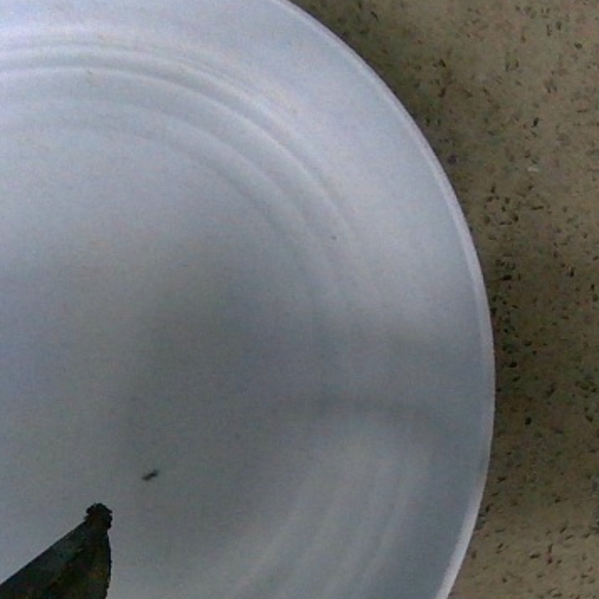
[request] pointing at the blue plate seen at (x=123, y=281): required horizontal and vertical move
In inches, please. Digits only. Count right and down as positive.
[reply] [-2.4, -0.3]
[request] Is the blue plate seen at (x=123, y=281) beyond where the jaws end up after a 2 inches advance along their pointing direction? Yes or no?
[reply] yes
